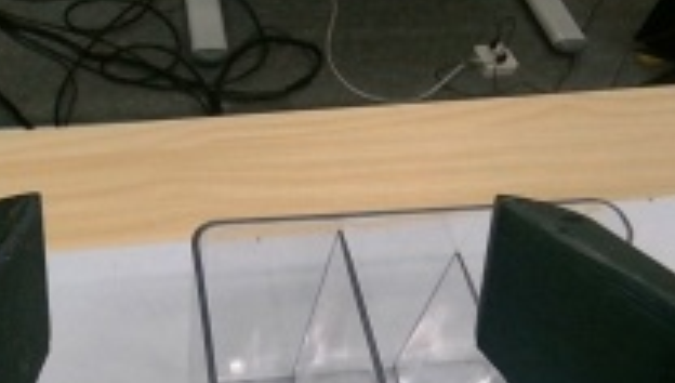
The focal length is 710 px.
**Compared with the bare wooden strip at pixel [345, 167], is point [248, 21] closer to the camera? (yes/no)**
No

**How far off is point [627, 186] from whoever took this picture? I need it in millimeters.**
I'd say 404 mm.

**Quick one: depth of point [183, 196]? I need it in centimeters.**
The camera is 34.5 cm from point [183, 196].

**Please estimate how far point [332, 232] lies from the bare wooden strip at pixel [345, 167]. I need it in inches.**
It comes to 6.8 in.

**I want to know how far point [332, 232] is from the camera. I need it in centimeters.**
Roughly 20.6 cm from the viewpoint.

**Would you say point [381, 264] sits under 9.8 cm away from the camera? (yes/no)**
No

